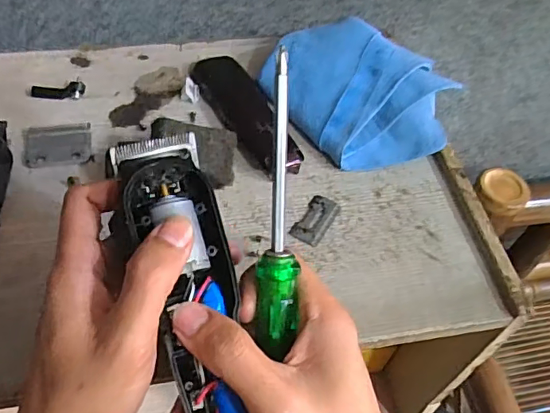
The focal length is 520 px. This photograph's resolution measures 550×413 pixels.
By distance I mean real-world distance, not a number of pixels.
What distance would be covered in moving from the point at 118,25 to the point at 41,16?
0.066 metres

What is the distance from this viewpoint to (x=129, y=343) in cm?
22.8

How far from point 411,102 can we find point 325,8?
17.8 cm

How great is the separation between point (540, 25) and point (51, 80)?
51.5 cm

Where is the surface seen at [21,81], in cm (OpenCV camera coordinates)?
(-21.1, -10.3, 43.1)

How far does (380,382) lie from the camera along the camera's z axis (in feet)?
1.901

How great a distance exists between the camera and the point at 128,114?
1.374 feet

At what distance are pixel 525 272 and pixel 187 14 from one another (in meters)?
0.703

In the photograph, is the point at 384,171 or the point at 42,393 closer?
the point at 42,393

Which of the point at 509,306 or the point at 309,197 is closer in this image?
the point at 509,306

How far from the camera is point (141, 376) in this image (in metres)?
0.235

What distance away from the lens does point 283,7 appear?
1.669ft

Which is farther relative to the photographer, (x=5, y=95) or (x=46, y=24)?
(x=46, y=24)

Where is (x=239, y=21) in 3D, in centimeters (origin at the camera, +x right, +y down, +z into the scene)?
(-3.4, -18.1, 50.8)

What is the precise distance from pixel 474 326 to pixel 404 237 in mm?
74

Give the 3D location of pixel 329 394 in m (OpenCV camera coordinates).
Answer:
(0.025, 0.087, 0.238)

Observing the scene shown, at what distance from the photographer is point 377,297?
33.5 cm

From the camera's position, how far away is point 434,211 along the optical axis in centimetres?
37.6

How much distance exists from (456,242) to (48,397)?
269 millimetres

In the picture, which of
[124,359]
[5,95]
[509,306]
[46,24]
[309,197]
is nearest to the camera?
[124,359]

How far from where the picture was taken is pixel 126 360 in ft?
0.749

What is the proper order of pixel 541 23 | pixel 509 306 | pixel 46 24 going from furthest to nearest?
pixel 541 23 → pixel 46 24 → pixel 509 306

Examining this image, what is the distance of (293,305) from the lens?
10.49 inches
